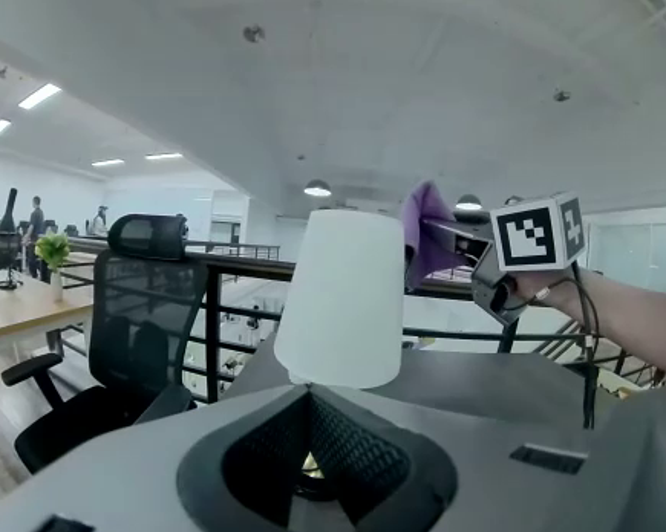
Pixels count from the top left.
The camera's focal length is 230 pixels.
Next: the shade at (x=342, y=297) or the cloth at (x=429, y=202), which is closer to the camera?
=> The shade is closer.
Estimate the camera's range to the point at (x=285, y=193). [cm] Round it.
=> It's about 668 cm away.
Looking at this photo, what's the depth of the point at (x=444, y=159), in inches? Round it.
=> The camera is 174 in from the point at (x=444, y=159).
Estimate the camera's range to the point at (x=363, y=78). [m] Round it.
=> 2.64 m, roughly.
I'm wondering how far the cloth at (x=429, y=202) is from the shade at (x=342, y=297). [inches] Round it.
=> Somewhere around 8 in.
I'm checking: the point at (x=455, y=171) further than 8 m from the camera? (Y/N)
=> N
